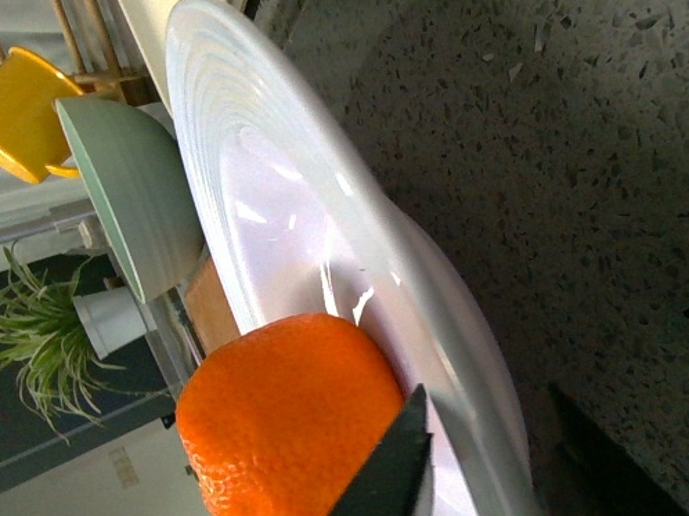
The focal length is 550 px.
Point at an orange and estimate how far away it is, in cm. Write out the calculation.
Position in the image: (287, 408)
Endpoints: (212, 514), (347, 321)
Apparent span = √((347 - 212)² + (514 - 321)²) = 236 px
Real span ≈ 6.6 cm
Distance from the camera = focal length · real span / apparent span = 550 · 6.6 / 236 = 15.4 cm
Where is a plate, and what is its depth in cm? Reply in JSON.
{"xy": [306, 235], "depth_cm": 18.6}
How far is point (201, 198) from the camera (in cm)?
19.5
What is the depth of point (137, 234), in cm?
30.7
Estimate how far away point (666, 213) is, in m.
0.08
